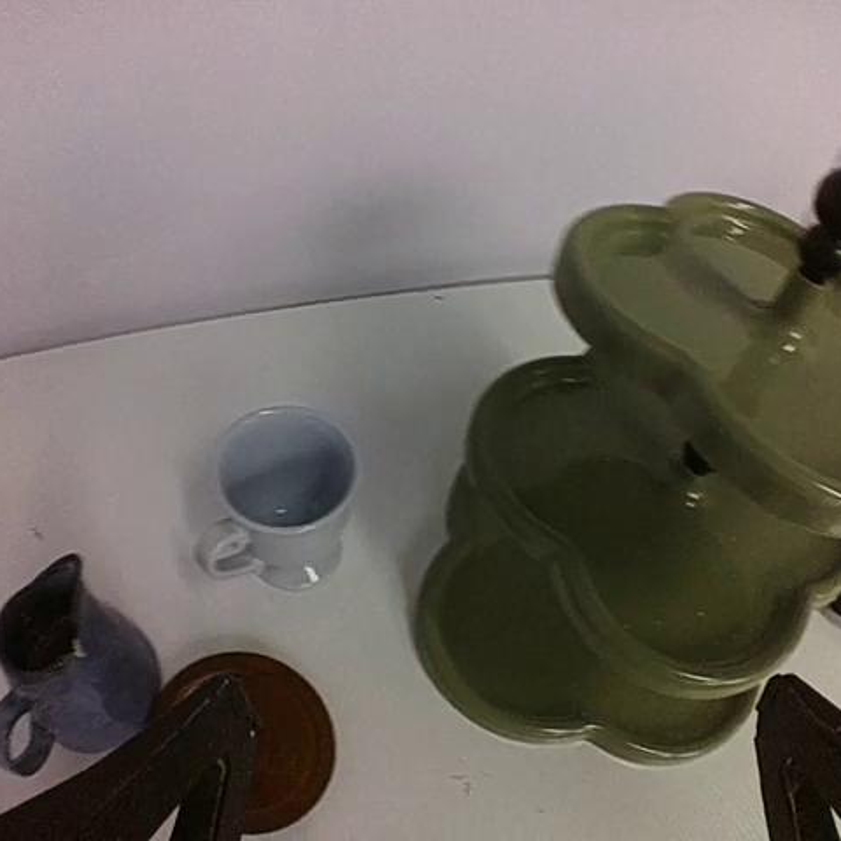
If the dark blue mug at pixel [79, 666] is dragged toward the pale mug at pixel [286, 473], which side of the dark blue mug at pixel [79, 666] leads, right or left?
Right.
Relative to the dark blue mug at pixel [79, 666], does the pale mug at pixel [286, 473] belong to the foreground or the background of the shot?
The background.
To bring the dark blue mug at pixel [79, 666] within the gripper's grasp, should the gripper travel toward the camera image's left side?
Yes.
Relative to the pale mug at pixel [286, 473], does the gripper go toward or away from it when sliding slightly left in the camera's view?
Toward.
